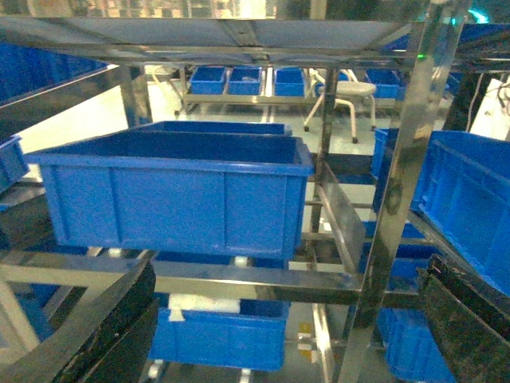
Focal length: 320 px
The dark-blue crate at <220, 195> sits 42.1 centimeters from the gripper's fingertips.
